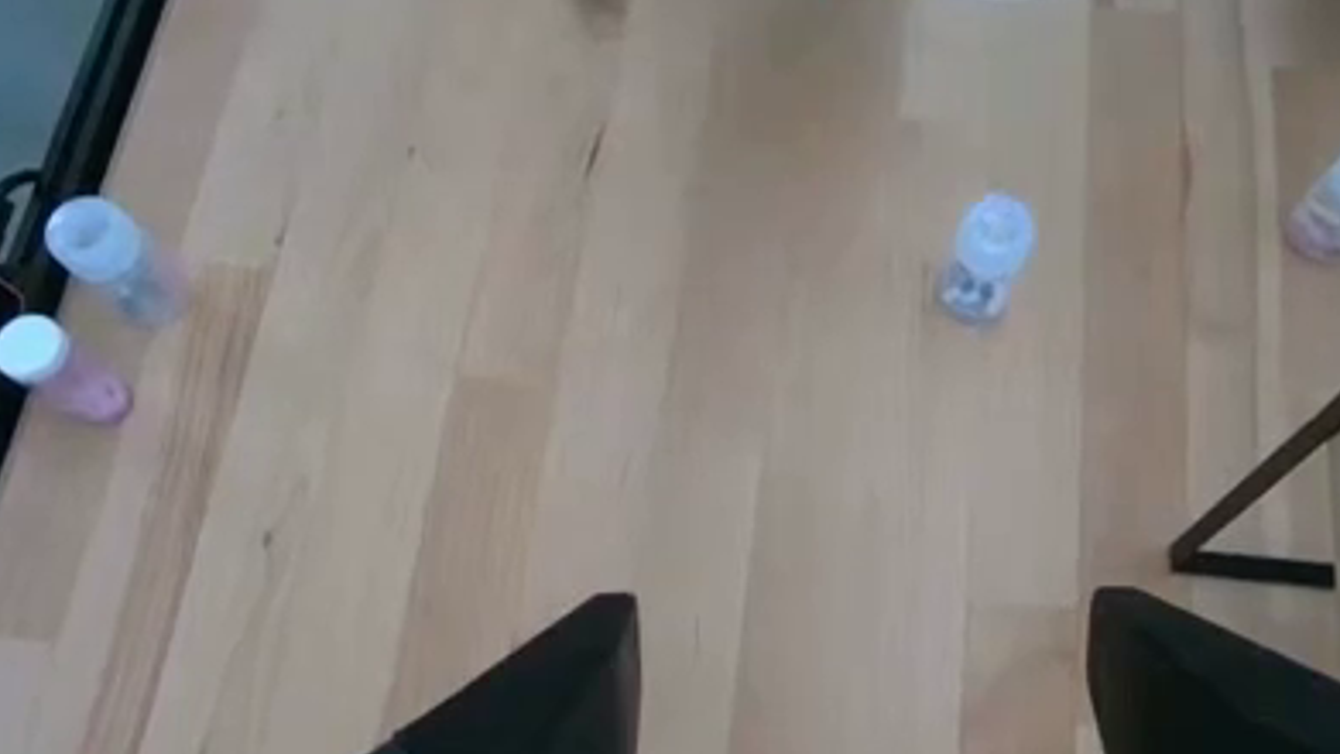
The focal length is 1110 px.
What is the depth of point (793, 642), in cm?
46.5
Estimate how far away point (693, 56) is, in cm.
56.0
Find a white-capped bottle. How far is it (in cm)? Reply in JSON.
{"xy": [104, 251], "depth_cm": 45.4}
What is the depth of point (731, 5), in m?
0.571
